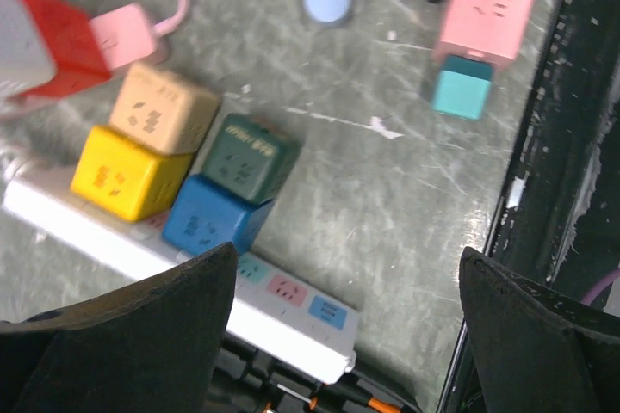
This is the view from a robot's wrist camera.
Operator: Counting pixel columns from the left edge, does the teal plug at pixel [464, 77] come before the middle column?
Robot: no
Operator: If the teal plug is struck on the side facing away from the yellow cube at pixel [127, 178], which way does it get knocked from the camera's view, left or right?
Robot: left
Operator: Suppose the image is cut down the middle and the two halves trade places. Would the yellow cube at pixel [127, 178] then sit in the left-hand half?
Robot: no
